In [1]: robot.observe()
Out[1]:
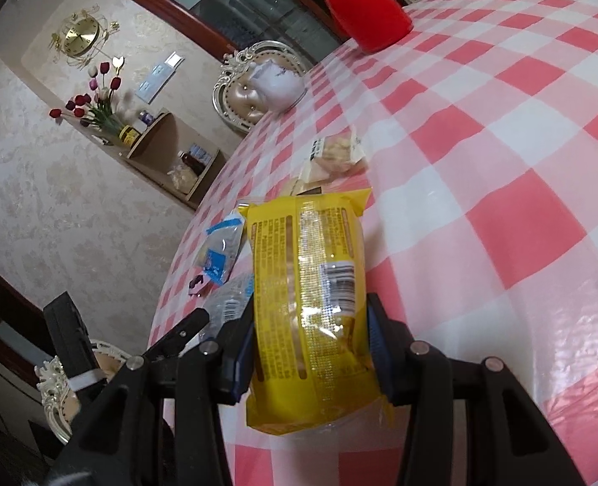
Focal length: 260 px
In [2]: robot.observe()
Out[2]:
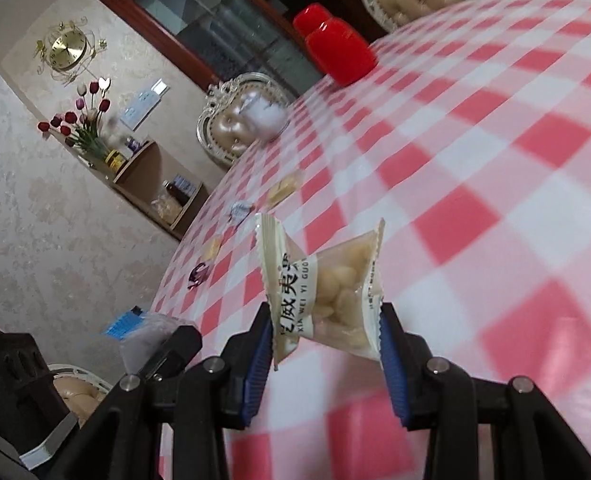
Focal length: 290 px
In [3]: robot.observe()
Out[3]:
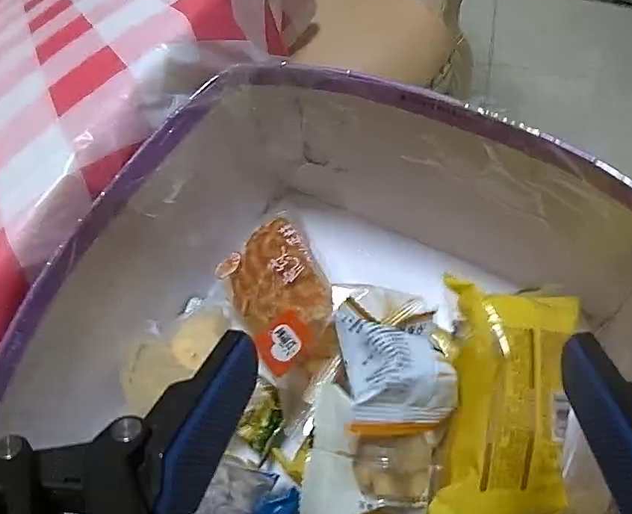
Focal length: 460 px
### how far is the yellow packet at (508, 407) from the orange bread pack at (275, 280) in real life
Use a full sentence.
The segment joining the orange bread pack at (275, 280) and the yellow packet at (508, 407) has a length of 0.140 m.

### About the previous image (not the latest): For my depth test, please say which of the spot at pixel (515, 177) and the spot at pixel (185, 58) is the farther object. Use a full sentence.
Out of the spot at pixel (515, 177) and the spot at pixel (185, 58), the one further from the camera is the spot at pixel (185, 58).

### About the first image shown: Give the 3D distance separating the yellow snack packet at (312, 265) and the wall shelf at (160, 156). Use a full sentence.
Measured in 3D, the distance from the yellow snack packet at (312, 265) to the wall shelf at (160, 156) is 1.391 m.

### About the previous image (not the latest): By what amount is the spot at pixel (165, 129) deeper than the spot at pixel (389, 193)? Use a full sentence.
Compared with the spot at pixel (389, 193), the spot at pixel (165, 129) is farther from the lens by 1.207 m.

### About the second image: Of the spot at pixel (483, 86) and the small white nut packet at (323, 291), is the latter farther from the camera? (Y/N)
N

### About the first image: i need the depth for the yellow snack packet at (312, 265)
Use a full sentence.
The distance between the lens and the yellow snack packet at (312, 265) is 0.113 m.

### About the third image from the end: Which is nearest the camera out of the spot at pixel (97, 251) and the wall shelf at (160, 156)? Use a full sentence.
Out of the spot at pixel (97, 251) and the wall shelf at (160, 156), closest to the camera is the spot at pixel (97, 251).

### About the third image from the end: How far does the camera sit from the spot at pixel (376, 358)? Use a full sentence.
The spot at pixel (376, 358) has a depth from the camera of 0.089 m.

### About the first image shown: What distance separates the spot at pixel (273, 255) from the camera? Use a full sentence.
The z-distance from the camera to the spot at pixel (273, 255) is 0.116 m.

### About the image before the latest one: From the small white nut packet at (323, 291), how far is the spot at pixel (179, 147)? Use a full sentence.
The actual distance between the small white nut packet at (323, 291) and the spot at pixel (179, 147) is close to 1.657 m.

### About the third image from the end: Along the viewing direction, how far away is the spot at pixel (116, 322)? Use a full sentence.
The camera depth at the spot at pixel (116, 322) is 1.105 m.

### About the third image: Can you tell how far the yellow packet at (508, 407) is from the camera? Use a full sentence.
The camera depth at the yellow packet at (508, 407) is 0.182 m.

